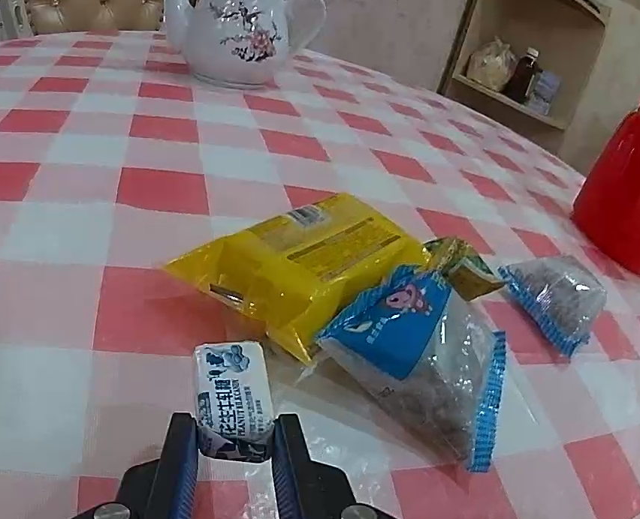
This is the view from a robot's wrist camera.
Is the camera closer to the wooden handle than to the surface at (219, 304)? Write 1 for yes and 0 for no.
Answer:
No wooden handle visible
Order the surface at (327, 270) and the shelf by distance to the camera: which is closest?
Answer:
surface at (327, 270)
Tell me: the yellow packet near (300, 255) or the surface at (361, 33), which is nearer the camera?
Answer:
yellow packet near (300, 255)
Find a small white peanut candy bar and give the pixel.
Answer:
(232, 397)
